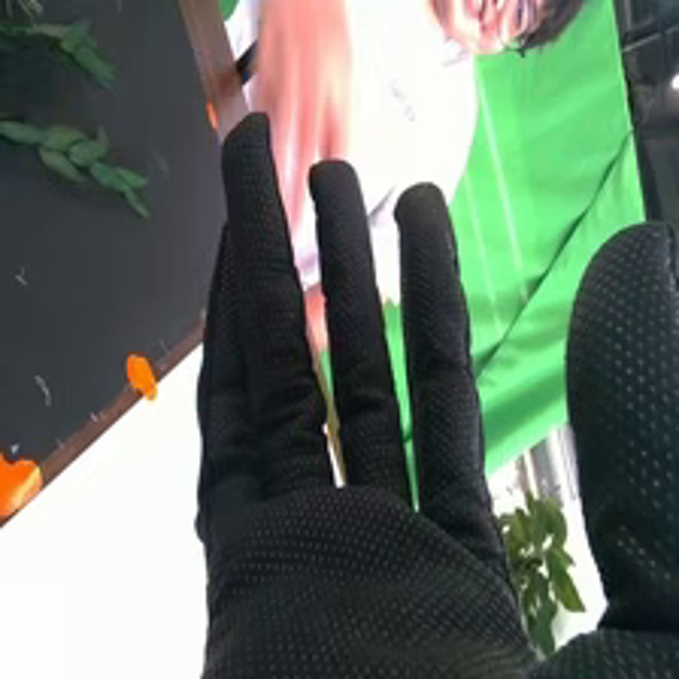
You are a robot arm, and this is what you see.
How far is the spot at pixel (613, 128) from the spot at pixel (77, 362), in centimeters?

Roughly 167.6 cm

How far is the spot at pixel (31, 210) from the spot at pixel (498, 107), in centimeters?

Roughly 143.3 cm

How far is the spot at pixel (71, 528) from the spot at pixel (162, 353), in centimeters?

Roughly 9.1 cm

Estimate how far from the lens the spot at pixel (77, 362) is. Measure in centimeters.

Roughly 18.2 cm

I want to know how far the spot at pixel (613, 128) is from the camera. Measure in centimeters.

Roughly 129.0 cm

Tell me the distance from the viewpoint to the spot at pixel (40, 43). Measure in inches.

Roughly 8.1 in

